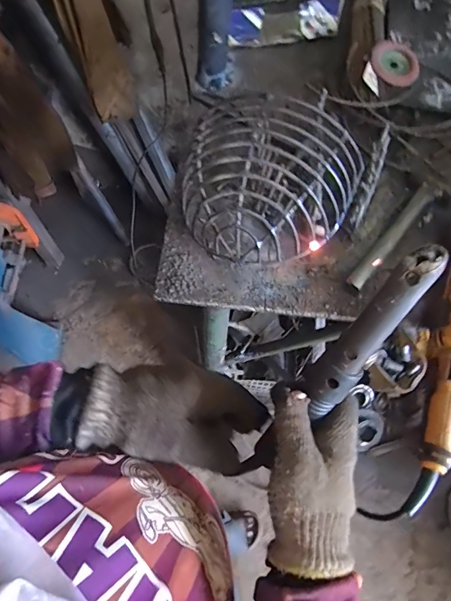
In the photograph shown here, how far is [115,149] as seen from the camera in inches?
53.54

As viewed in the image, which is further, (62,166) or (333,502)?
(62,166)

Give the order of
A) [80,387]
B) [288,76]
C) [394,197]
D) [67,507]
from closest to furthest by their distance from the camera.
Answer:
1. [67,507]
2. [80,387]
3. [394,197]
4. [288,76]

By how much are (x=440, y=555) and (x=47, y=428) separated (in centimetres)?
127.0

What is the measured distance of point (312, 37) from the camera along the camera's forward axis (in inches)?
29.37

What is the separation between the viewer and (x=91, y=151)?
160.4 cm

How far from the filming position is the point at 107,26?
1.032 m

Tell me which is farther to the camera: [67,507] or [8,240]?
[8,240]

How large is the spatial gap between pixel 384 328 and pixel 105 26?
1119mm

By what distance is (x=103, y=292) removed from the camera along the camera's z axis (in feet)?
4.939

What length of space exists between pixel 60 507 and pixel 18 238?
1.099 metres

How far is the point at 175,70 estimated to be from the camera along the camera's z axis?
46.51 inches

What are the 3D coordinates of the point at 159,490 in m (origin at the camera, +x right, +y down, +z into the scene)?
(-0.054, 0.155, 0.326)

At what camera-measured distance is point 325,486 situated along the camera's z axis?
11.70 inches

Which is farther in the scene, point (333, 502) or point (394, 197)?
point (394, 197)

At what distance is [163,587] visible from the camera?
10.27 inches

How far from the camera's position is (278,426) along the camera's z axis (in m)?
0.317

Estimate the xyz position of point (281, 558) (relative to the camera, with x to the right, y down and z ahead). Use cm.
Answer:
(4.1, 19.1, 29.6)

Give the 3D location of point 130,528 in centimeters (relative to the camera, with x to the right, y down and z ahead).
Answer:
(-6.6, 15.7, 27.7)

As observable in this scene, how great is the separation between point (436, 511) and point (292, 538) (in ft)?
3.812

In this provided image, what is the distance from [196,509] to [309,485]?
0.360 feet

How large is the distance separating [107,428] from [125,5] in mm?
1266

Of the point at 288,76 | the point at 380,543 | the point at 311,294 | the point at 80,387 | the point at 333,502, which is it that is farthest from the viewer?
the point at 380,543
